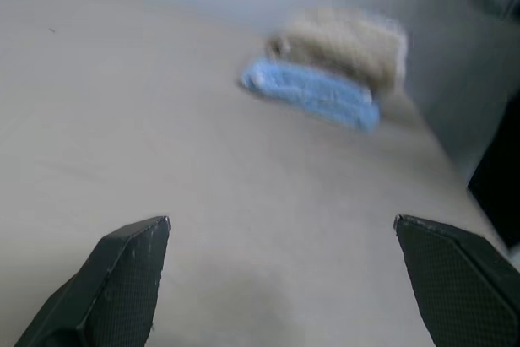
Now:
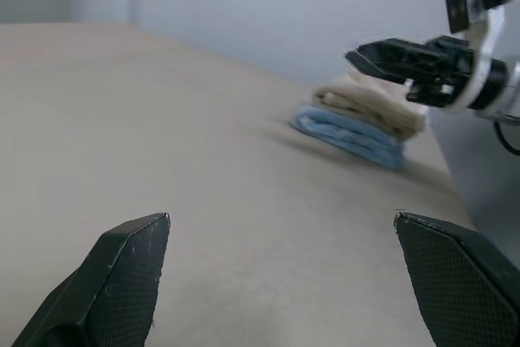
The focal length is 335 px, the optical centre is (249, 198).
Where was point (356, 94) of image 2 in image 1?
[321, 43]
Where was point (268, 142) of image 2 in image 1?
[217, 115]
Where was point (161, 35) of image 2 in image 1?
out of view
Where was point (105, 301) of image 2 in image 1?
on the gripper
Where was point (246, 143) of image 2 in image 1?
[188, 120]
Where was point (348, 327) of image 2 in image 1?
out of view
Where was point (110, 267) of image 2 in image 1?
on the gripper
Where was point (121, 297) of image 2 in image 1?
on the gripper
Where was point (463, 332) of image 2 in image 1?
on the gripper
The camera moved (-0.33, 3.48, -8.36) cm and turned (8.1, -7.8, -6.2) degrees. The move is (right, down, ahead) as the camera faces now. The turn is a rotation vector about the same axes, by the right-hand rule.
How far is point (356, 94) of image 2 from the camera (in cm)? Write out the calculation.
Match in image 1: (321, 43)
Lens distortion: small
With the camera's turn undone = (321, 43) rotated by (-8.1, 7.8, 6.2) degrees = (379, 103)
Parallax in x = 379 - 356 = 23 px
Pixels from centre = 379 - 249 = 130 px
Depth = (focal length * move right - pixels from centre * move ahead) / parallax = (335 * (-0.33) - 130 * (-8.36)) / 23 = (-110.55 - (-1086.8)) / 23 = 976.25 / 23 = 42.4 cm
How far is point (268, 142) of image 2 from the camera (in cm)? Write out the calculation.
Match in image 1: (217, 115)
Lens distortion: small
With the camera's turn undone = (217, 115) rotated by (-8.1, 7.8, 6.2) degrees = (269, 164)
Parallax in y = 164 - 142 = 22 px
Pixels from centre = 164 - 198 = -34 px
Depth = (focal length * move down - pixels from centre * move ahead) / parallax = (335 * 3.48 - (-34) * (-8.36)) / 22 = (1165.8 - 284.24) / 22 = 881.56 / 22 = 40.1 cm
